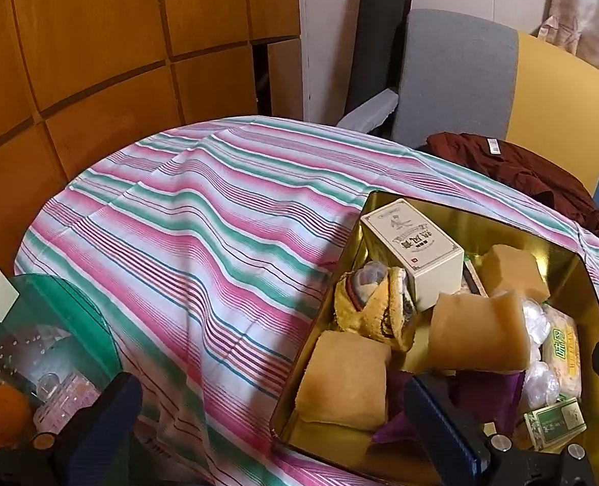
the camera and point (388, 373) less than 3.7 inches apart? Reply YES or NO.

NO

Say the depth of point (174, 250).

12.8 inches

Judging from the image, how far is point (129, 102) from point (407, 341)?

29.7 inches

Range to point (475, 439)?

2.4 inches

Camera-to-point (447, 181) range?

17.4 inches

